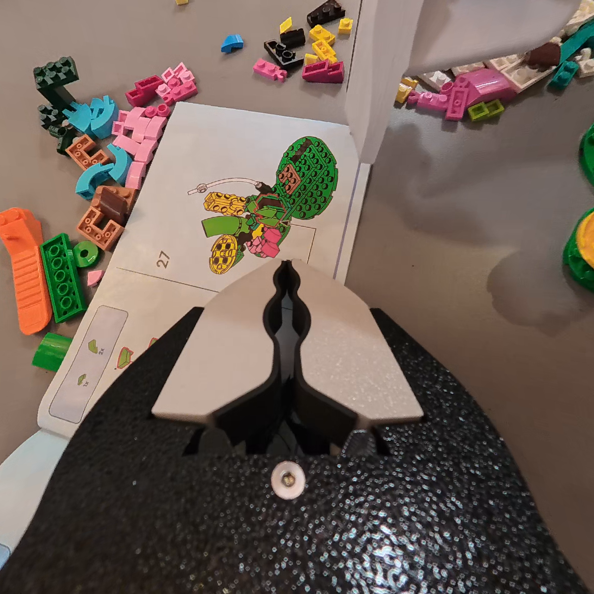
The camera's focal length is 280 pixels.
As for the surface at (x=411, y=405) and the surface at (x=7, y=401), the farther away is the surface at (x=7, y=401).
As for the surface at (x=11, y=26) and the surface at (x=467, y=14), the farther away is the surface at (x=11, y=26).
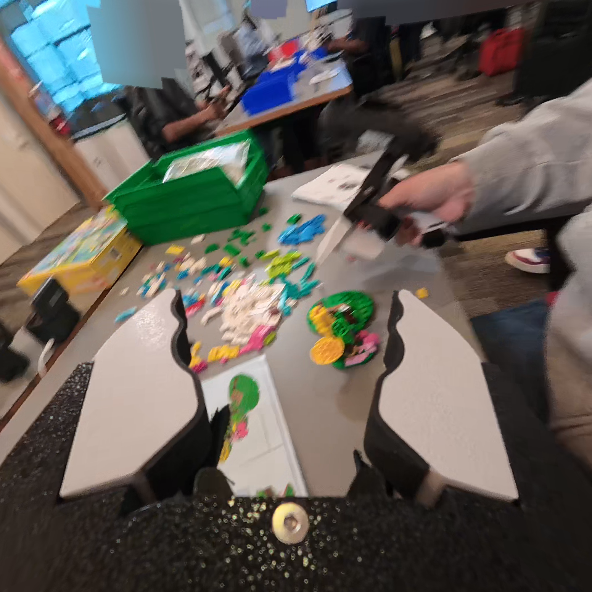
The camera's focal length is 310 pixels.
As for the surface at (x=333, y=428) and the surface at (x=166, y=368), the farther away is the surface at (x=333, y=428).
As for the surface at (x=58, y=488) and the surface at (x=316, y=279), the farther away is the surface at (x=316, y=279).
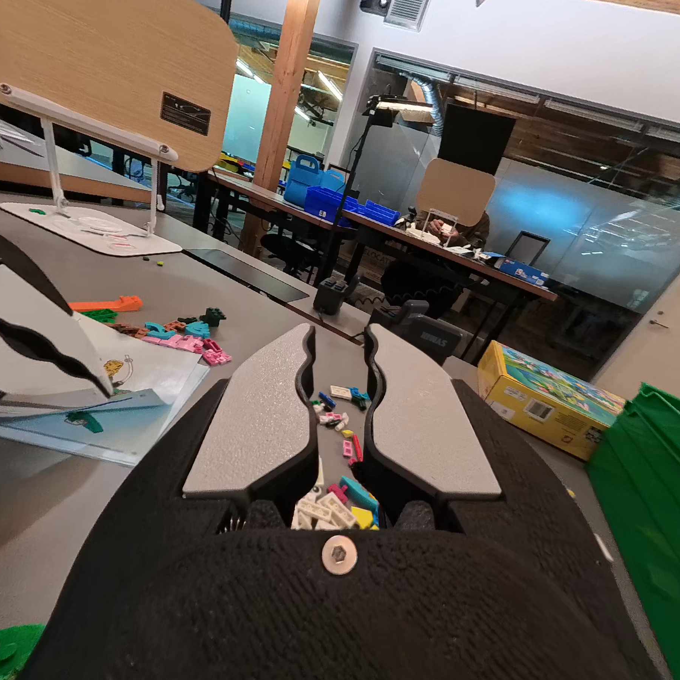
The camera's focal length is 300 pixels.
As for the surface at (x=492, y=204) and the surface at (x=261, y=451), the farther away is the surface at (x=492, y=204).
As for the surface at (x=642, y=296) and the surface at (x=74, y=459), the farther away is the surface at (x=642, y=296).
